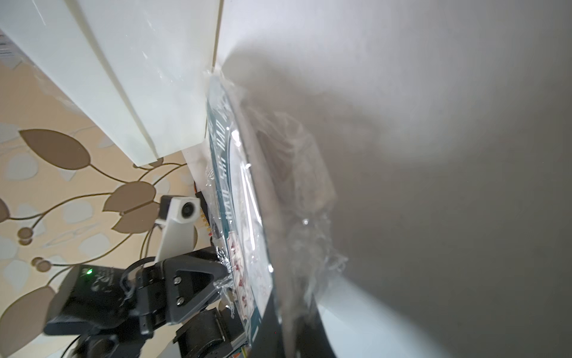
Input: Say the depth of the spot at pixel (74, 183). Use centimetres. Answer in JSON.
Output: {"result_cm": 59.0}
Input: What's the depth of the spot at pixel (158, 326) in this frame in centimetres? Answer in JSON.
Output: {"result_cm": 24.9}
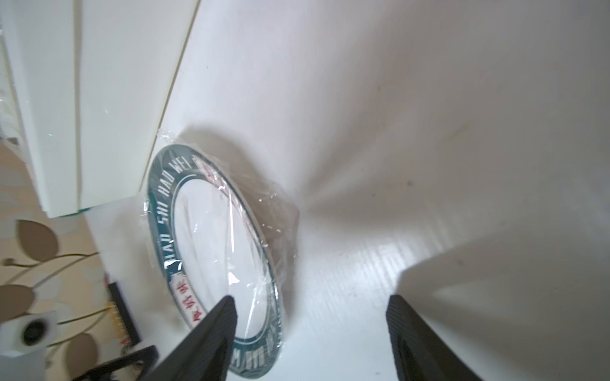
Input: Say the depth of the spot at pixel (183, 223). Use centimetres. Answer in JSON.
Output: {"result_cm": 20.3}
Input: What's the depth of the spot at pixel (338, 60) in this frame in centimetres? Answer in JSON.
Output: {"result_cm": 9.0}
